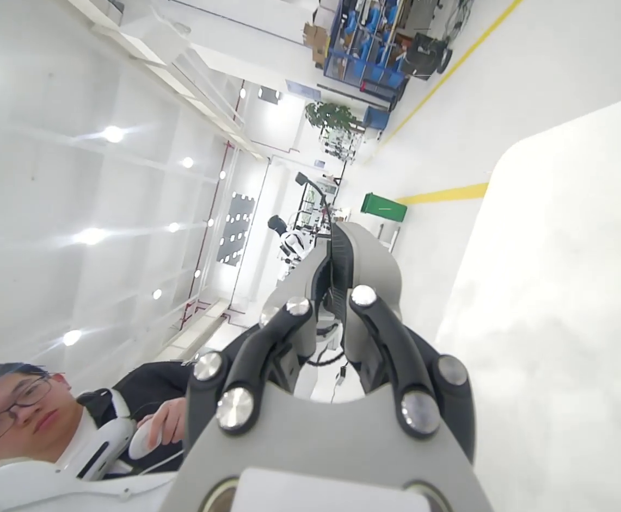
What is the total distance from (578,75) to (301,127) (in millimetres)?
6802

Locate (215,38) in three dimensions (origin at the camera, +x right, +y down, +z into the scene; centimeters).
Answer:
(-173.1, -401.0, 431.1)

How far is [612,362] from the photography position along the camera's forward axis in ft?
0.685

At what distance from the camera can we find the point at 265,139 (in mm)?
7151

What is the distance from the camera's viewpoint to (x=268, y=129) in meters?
7.055

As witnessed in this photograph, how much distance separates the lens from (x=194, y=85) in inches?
193.88

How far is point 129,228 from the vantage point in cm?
502.2

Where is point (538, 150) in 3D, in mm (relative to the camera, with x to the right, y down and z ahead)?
(365, -169, 346)

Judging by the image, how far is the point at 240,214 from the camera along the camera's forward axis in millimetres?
7522

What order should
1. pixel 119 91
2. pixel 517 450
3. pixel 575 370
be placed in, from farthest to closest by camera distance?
pixel 119 91
pixel 517 450
pixel 575 370

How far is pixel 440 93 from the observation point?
2.556 meters

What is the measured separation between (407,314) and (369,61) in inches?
174.38

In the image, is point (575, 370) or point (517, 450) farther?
point (517, 450)

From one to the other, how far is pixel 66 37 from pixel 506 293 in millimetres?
5501

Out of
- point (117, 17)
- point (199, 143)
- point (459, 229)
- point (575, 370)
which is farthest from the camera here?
point (199, 143)

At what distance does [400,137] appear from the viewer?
143.18 inches

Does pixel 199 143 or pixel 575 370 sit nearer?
pixel 575 370

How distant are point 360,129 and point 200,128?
4018mm

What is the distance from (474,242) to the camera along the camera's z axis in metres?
0.436

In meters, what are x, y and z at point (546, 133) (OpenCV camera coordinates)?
(0.372, -0.193, 0.338)

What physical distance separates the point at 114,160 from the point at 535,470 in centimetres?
578.5

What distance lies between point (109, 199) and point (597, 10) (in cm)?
600.1
